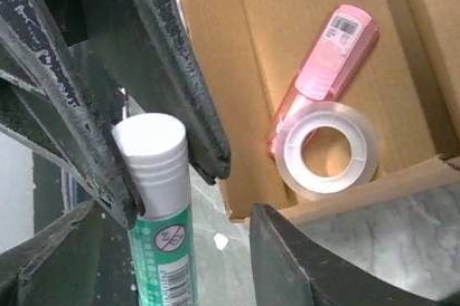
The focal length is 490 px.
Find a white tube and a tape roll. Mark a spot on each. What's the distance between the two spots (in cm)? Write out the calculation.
White tube: at (148, 134), depth ≈ 12.1 cm
Tape roll: at (319, 115), depth ≈ 23.8 cm
Gap across the image ≈ 7.4 cm
Depth gap = 23.8 − 12.1 = 11.7 cm
Distance = √(gap across the image² + depth gap²) = √(7.4² + 11.7²) = 13.8 cm
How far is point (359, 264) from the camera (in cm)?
23.7
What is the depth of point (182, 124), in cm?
12.5
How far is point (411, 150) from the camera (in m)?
0.227
